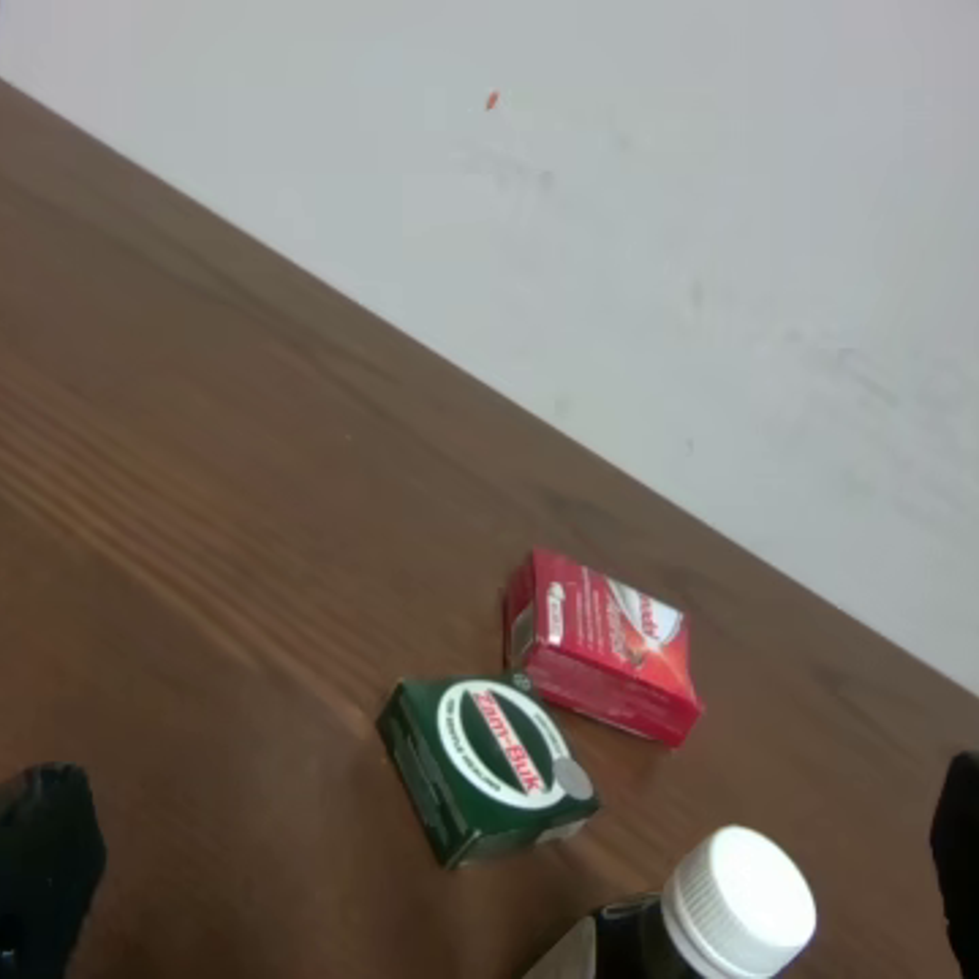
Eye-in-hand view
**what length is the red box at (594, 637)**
9.2 cm

